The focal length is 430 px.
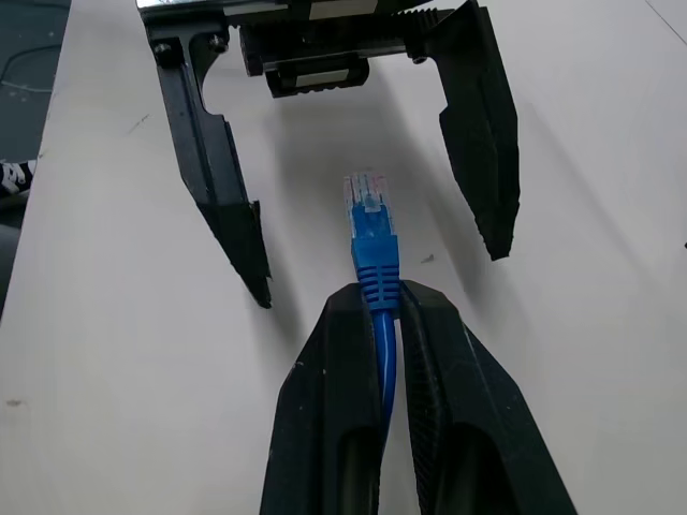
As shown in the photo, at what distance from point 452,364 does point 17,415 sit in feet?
0.479

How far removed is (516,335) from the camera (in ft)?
0.528

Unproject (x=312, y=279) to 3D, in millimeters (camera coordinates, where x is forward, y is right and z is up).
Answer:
(166, -10, -9)

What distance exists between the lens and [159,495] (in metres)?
0.130

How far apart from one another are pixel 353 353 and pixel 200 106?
76mm

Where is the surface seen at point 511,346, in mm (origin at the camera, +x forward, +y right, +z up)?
(159, 65, -33)

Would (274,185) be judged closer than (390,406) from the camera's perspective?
No

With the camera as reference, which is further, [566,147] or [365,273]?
[566,147]

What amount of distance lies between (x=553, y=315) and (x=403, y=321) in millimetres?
106

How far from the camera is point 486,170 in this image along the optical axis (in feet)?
0.401

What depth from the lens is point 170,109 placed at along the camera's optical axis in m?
0.108

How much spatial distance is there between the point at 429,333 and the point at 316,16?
10.2 centimetres

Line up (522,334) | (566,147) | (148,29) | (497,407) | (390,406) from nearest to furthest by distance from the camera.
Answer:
(497,407)
(390,406)
(148,29)
(522,334)
(566,147)

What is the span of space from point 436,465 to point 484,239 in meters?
0.081

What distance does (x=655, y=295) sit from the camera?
17.6cm

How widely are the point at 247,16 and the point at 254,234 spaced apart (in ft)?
0.206

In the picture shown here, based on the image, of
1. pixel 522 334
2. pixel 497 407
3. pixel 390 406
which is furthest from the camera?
pixel 522 334

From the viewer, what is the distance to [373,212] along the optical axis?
11.1 cm

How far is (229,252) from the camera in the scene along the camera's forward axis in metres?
0.109

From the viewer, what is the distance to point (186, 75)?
0.109m

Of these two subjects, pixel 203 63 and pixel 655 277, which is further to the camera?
pixel 655 277

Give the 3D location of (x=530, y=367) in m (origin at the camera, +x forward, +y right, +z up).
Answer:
(0.155, 0.071, -0.041)

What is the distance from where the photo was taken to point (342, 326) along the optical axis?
0.077 m
